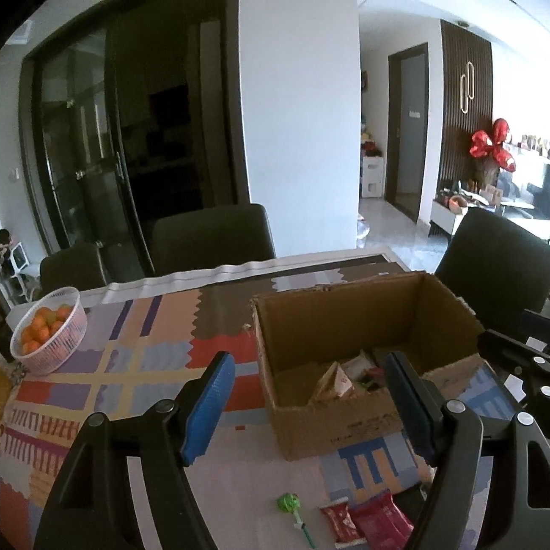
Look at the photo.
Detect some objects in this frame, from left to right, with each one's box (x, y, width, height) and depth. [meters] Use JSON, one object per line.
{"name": "black chair", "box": [151, 204, 125, 72], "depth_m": 0.717}
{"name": "cardboard box", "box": [252, 272, 232, 188], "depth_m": 0.335}
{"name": "green lollipop", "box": [276, 493, 40, 56], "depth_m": 0.209}
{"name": "red foil balloon", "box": [470, 118, 46, 54], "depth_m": 1.787}

